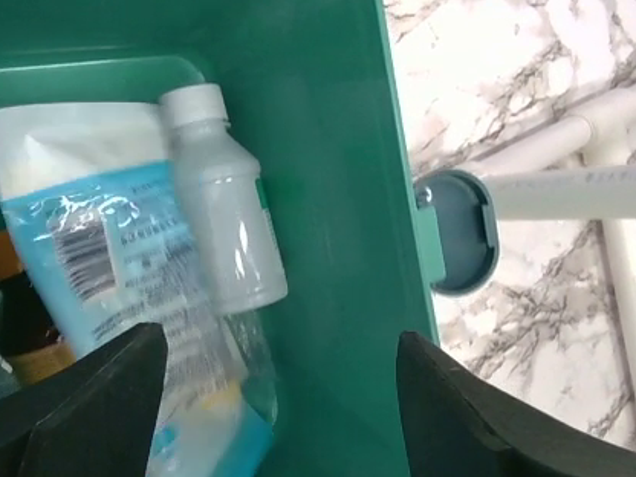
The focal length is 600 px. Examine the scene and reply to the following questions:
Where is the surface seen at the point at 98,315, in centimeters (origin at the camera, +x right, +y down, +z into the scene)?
(-7.5, 2.6, 20.1)

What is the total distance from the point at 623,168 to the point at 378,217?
129 mm

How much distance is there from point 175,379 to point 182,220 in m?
0.065

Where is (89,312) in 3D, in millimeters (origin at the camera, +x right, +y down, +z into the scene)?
(-77, 25, 198)

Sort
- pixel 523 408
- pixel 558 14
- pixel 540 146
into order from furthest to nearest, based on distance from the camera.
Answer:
1. pixel 558 14
2. pixel 540 146
3. pixel 523 408

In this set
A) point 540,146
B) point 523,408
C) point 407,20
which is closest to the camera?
point 523,408

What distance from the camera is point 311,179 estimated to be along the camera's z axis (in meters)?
0.252

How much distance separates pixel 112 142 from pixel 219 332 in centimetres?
9.4

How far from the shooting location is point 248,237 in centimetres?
26.0

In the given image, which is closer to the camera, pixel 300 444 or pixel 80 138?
pixel 80 138

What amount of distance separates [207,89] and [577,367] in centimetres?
38.5

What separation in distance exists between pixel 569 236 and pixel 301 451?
0.304 metres

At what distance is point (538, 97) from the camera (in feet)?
1.508

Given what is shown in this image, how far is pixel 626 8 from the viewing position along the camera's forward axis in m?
0.531

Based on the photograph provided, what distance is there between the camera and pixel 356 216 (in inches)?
9.18

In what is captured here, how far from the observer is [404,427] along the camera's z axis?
5.36 inches

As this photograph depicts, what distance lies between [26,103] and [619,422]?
0.525 metres

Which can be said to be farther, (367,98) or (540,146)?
(540,146)

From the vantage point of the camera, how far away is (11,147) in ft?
0.613

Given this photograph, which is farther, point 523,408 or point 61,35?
point 61,35

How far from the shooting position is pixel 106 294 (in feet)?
0.678

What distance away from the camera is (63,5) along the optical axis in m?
0.202

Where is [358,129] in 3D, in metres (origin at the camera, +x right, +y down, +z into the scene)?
(0.015, -0.039, 0.221)
